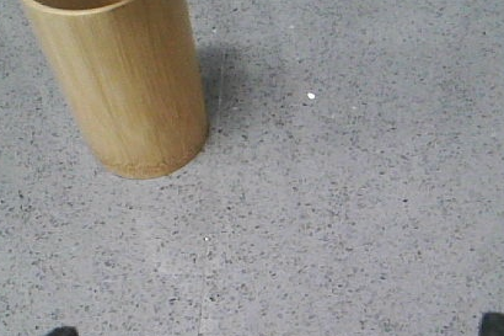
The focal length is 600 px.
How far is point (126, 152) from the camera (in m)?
0.36
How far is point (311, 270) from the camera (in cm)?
34.4
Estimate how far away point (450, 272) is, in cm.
34.1
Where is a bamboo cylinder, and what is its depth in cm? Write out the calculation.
Location: (122, 57)
Opposite edges: (48, 60), (192, 33)
Size in the image = sqrt((192 - 48)^2 + (60 - 33)^2) = 147 px
True size: about 7.5 cm
Distance = focal length * true size / size in the image = 600 * 7.5 / 147 = 30.6 cm
